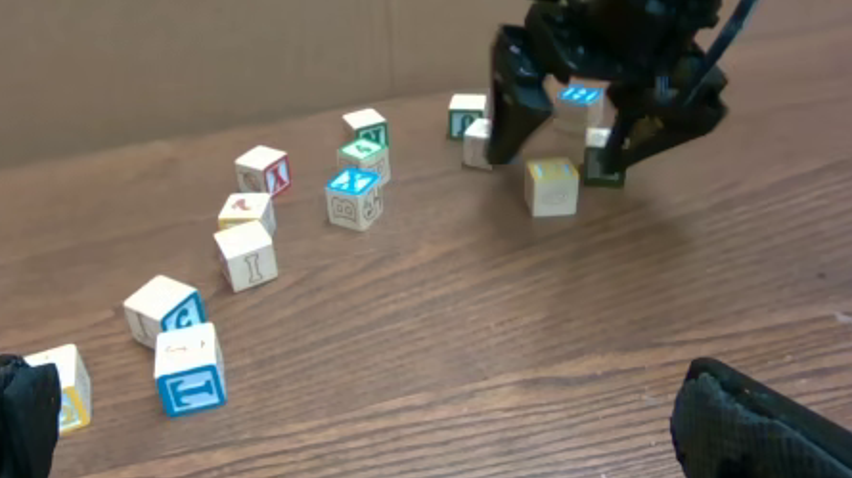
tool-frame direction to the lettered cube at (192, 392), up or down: down
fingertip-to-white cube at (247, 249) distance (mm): 294
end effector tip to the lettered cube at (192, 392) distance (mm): 235
